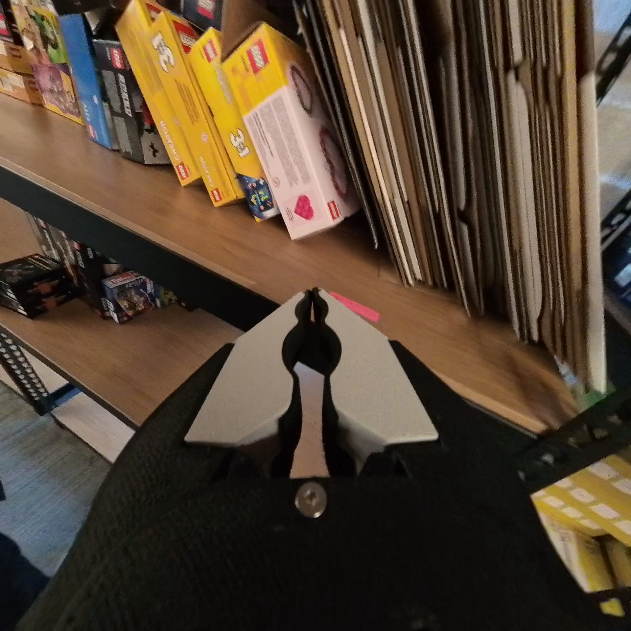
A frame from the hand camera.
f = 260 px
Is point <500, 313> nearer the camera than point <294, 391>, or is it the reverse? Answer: point <294, 391>
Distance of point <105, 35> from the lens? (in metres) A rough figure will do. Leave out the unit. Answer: 0.35
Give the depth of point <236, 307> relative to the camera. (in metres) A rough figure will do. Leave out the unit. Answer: 0.26
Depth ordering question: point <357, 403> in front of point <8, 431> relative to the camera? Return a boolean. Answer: True
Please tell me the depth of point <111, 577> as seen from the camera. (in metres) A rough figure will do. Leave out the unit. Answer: 0.04
